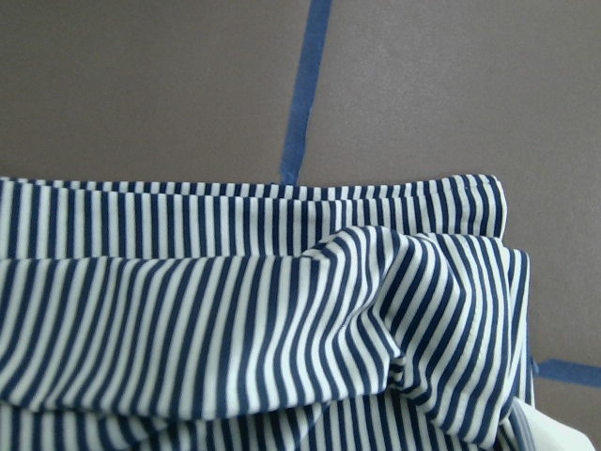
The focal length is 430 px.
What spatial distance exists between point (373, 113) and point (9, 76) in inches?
6.43

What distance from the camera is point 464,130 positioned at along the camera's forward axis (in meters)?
0.221

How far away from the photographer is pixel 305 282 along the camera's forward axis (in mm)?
181

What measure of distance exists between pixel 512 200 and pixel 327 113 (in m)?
0.104

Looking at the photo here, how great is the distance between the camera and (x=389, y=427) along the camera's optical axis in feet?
0.649

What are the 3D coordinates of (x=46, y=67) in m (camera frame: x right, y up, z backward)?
(-0.112, 0.069, -0.190)

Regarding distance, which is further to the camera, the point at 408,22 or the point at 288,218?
the point at 408,22

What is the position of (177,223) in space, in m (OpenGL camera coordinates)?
(-0.054, 0.000, -0.189)

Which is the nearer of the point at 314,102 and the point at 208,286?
the point at 208,286

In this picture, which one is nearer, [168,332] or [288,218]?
[168,332]

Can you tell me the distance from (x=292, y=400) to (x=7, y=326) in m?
0.117

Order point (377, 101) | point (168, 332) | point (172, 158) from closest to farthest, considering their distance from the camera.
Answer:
1. point (168, 332)
2. point (172, 158)
3. point (377, 101)

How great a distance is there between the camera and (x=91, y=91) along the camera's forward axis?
192 millimetres

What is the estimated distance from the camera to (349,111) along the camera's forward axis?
211mm

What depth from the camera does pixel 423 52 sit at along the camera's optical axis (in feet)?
0.726

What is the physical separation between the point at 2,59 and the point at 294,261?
0.153m

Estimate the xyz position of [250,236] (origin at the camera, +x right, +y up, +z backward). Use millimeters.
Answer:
(-23, -5, -195)

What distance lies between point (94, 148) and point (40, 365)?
92 mm

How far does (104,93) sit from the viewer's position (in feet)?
0.633

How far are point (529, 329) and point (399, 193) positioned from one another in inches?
3.68

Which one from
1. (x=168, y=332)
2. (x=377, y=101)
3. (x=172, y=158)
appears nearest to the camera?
(x=168, y=332)

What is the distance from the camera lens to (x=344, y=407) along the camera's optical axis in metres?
0.194

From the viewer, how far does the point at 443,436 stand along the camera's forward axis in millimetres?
199
